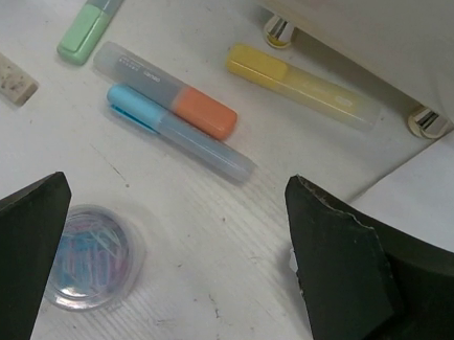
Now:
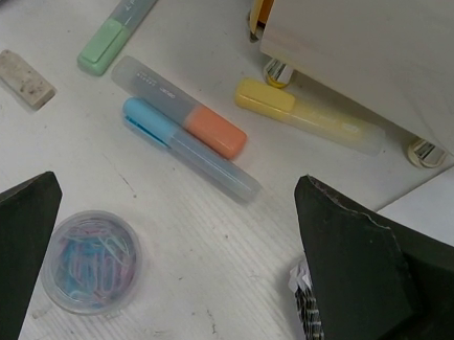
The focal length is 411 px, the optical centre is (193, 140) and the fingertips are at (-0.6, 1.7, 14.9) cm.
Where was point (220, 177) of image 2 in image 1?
[212, 159]
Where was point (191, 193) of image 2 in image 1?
[185, 178]
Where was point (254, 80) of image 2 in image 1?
[247, 45]
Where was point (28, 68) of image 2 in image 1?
[8, 63]
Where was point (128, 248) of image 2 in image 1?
[120, 240]
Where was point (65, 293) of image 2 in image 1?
[61, 290]
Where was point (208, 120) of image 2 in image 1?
[196, 102]
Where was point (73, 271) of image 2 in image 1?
[67, 267]
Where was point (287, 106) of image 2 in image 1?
[278, 75]
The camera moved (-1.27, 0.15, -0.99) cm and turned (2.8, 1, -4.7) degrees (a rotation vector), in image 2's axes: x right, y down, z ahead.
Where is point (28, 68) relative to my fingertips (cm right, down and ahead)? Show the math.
Match in image 1: (8, 63)
Lens distortion: small
With the camera's turn undone = (8, 63) rotated by (-2.8, -1, 4.7) degrees = (7, 68)
Disparity in x = 7 - 28 = -21 px
Pixels from centre = 7 - 193 = -186 px
Depth = (focal length * move right - pixels from centre * move ahead) / disparity = (411 * (-1.27) - (-186) * (-0.99)) / (-21) = (-521.97 - 184.14) / (-21) = -706.11 / (-21) = 33.6 cm
Right of the camera = (x - centre x) * depth / focal length = (28 - 193) * 33.6 / 411 = -13.5 cm
Down from the camera = (y - centre y) * depth / focal length = (68 - 140) * 33.6 / 411 = -5.9 cm
From the fingertips = (right, down, depth) - fingertips = (-13.5, -5.9, 33.6) - (-0.6, 1.7, 14.9) = (-12.9, -7.6, 18.7) cm
Would closing now pinch that exact spot? no
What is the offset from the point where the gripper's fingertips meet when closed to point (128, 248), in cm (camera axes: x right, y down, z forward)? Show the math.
Match in image 1: (120, 240)
Lens distortion: small
With the camera's turn undone = (120, 240) rotated by (-2.8, -1, 4.7) degrees = (103, 255)
Disparity in x = 103 - 128 = -25 px
Pixels from centre = 103 - 193 = -90 px
Depth = (focal length * move right - pixels from centre * move ahead) / disparity = (411 * (-1.27) - (-90) * (-0.99)) / (-25) = (-521.97 - 89.1) / (-25) = -611.07 / (-25) = 24.4 cm
Right of the camera = (x - centre x) * depth / focal length = (128 - 193) * 24.4 / 411 = -3.9 cm
Down from the camera = (y - centre y) * depth / focal length = (248 - 140) * 24.4 / 411 = 6.4 cm
From the fingertips = (right, down, depth) - fingertips = (-3.9, 6.4, 24.4) - (-0.6, 1.7, 14.9) = (-3.3, 4.7, 9.5) cm
Would closing now pinch that exact spot? no
